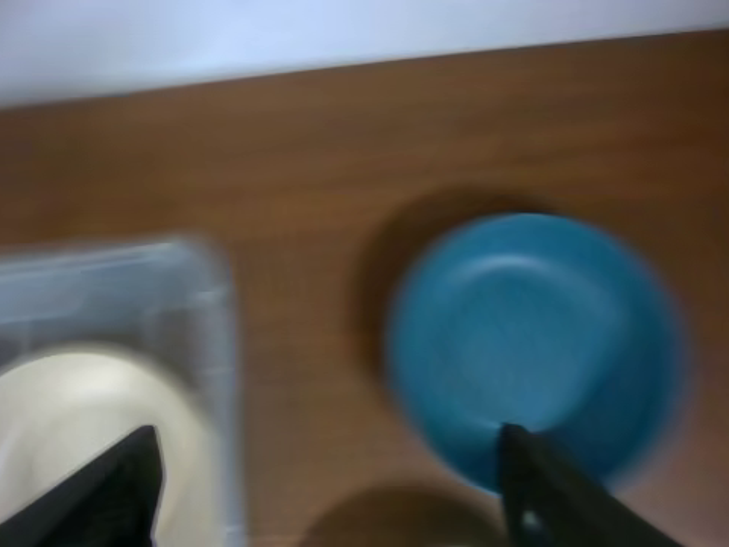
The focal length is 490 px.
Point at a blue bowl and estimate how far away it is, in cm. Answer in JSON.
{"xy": [533, 335], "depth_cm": 39.1}
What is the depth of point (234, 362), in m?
0.396
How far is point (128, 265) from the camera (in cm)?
41.1
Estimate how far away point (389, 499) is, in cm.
37.5
